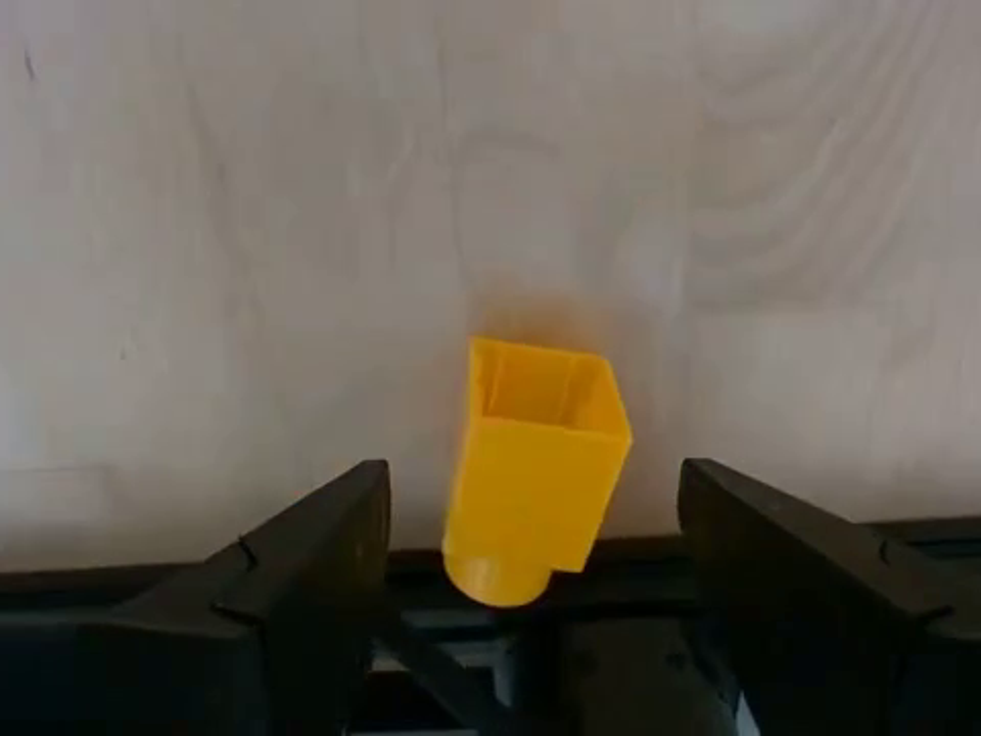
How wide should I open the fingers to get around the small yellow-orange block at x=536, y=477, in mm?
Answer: 29 millimeters
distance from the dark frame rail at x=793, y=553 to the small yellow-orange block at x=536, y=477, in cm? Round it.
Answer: 5 centimeters
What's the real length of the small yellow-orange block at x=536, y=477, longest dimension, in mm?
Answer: 52 millimeters
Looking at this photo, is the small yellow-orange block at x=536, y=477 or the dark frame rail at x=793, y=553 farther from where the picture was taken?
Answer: the small yellow-orange block
